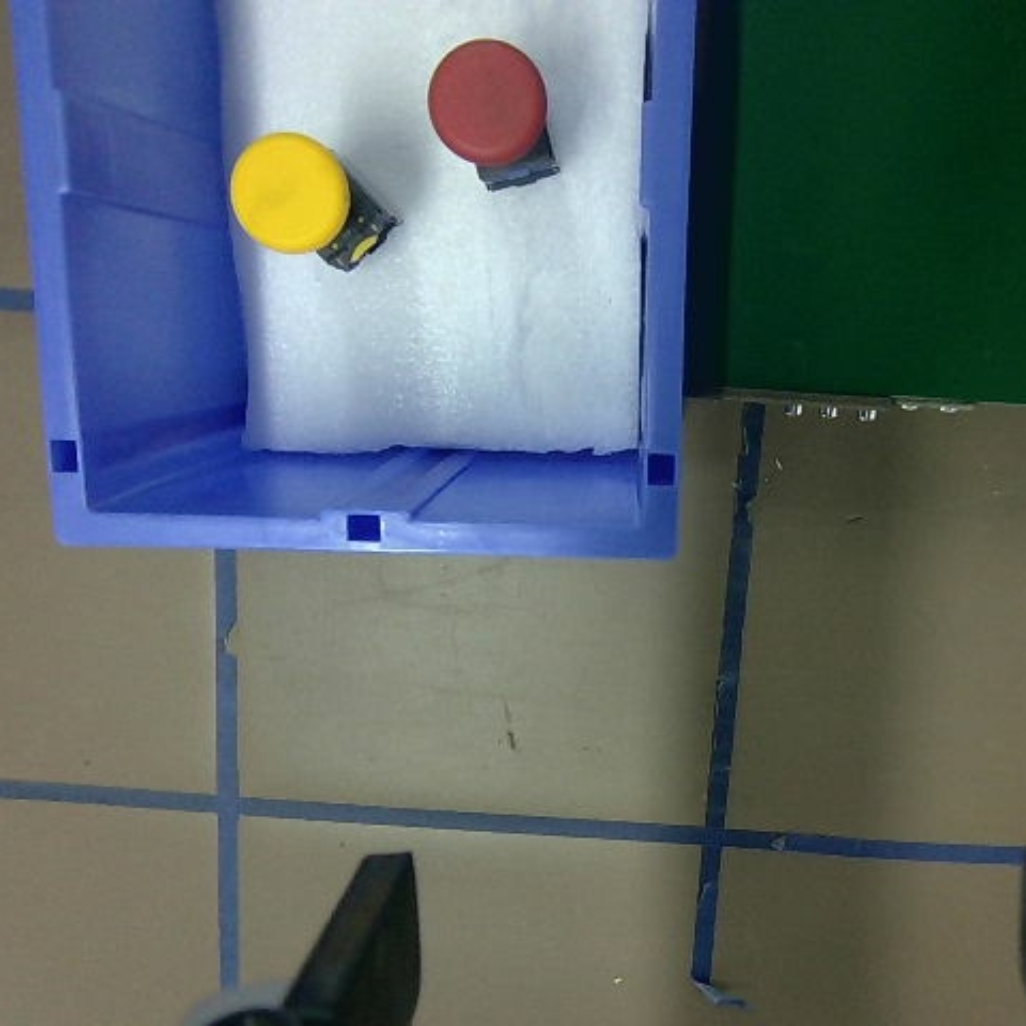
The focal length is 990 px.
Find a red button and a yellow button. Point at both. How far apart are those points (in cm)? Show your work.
Red button: pixel (484, 101), depth ≈ 31.9 cm
Yellow button: pixel (289, 191), depth ≈ 32.5 cm
Difference in the image plane ≈ 7.0 cm
Depth difference = 32.5 − 31.9 = 0.6 cm
Distance = √(difference in the image plane² + depth difference²) = √(7.0² + 0.6²) = 7.0 cm
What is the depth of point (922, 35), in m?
0.352
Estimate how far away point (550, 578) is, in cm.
46.6
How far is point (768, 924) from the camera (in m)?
0.503
